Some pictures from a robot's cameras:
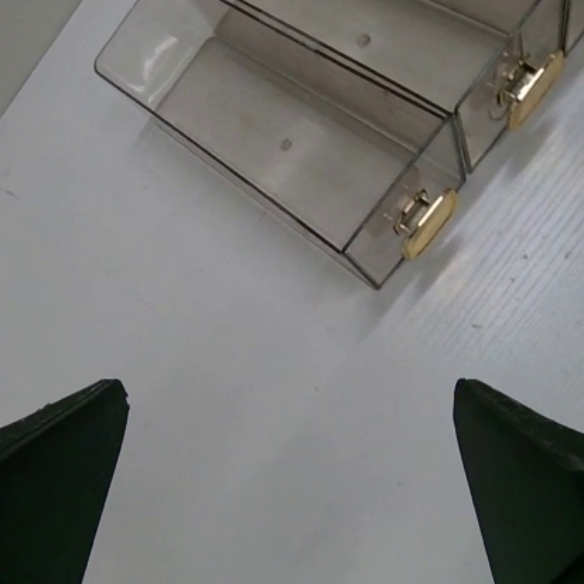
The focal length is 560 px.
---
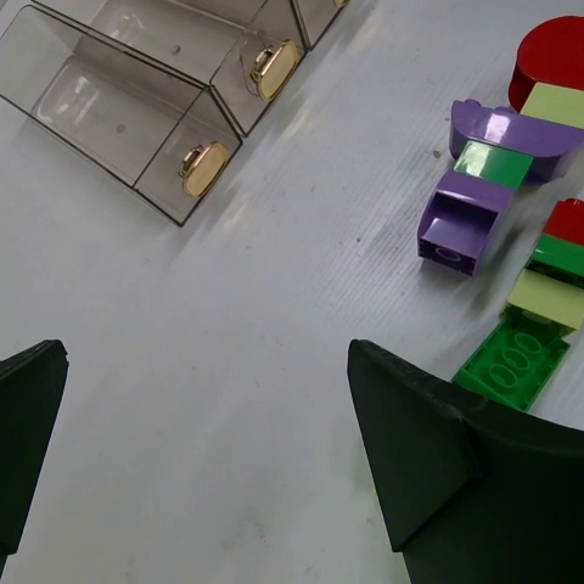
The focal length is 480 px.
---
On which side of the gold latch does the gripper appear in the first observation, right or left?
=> left
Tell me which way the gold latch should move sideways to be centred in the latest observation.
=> right
